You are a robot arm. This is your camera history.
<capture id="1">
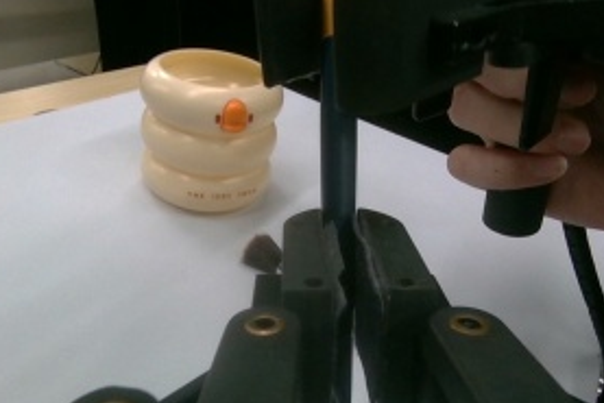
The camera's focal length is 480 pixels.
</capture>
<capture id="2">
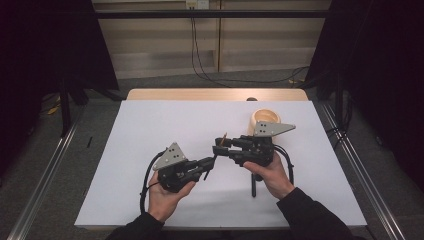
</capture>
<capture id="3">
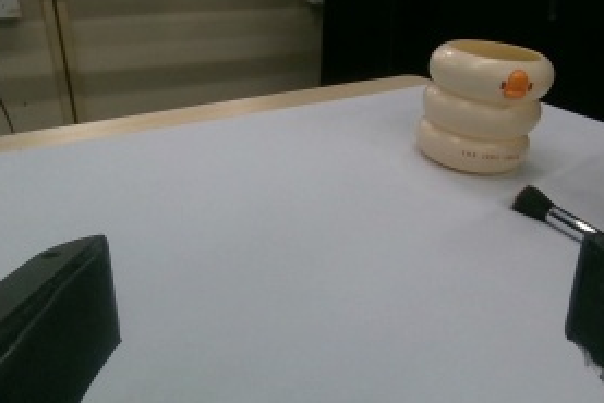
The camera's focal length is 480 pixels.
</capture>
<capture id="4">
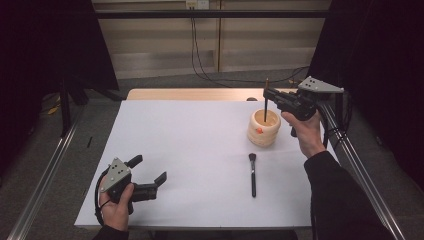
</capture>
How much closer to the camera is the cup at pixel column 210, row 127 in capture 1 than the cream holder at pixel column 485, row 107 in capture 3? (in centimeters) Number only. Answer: 7.3
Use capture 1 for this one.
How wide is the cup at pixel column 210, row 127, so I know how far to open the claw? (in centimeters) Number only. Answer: 9.6
